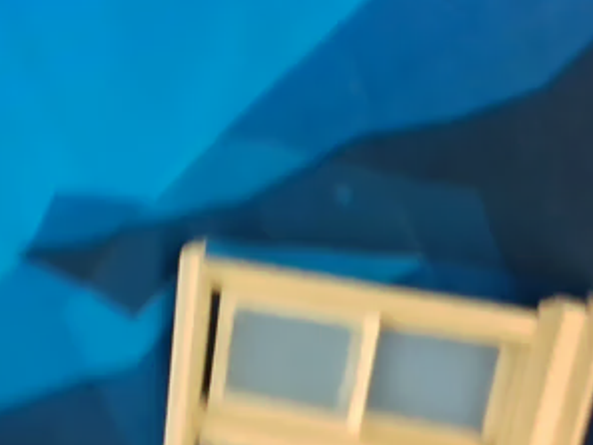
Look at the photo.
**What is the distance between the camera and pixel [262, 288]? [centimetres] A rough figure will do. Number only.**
37

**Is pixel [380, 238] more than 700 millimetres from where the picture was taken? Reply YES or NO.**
NO.

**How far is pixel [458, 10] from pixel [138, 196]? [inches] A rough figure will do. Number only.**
6

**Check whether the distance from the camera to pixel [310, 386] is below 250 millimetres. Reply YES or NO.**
NO.

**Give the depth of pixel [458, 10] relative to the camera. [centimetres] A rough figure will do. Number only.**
35

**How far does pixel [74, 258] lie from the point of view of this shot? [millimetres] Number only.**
390

